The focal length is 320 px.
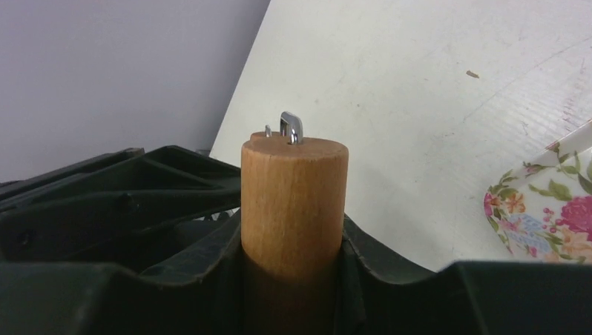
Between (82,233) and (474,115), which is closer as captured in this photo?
(82,233)

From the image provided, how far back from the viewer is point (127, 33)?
1.706ft

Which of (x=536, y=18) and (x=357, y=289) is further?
(x=536, y=18)

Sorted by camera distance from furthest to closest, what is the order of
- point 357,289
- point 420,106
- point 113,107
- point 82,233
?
point 113,107
point 420,106
point 82,233
point 357,289

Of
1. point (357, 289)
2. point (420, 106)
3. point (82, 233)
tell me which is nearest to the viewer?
point (357, 289)

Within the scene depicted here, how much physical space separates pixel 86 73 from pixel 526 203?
2.015 ft

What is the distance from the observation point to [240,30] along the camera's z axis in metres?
0.60

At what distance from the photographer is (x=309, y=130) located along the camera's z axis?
16.70 inches

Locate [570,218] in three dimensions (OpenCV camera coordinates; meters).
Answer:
(0.181, 0.033, 0.208)

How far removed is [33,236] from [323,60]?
0.37 metres

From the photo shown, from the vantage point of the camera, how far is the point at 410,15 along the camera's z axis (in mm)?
323

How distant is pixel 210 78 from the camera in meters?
0.63

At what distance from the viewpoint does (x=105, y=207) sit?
0.419 ft

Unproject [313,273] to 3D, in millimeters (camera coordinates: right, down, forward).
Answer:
(5, 31, 94)

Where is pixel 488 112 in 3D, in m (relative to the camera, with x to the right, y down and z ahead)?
(0.154, -0.044, 0.256)

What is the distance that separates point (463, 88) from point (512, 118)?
1.92 inches

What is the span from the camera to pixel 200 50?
0.59 meters

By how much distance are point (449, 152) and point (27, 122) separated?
2.046ft

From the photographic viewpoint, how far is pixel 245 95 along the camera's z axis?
22.44 inches

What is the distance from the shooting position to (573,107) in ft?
0.70

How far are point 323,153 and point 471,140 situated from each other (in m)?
0.22

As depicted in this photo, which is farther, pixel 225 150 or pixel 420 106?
pixel 225 150
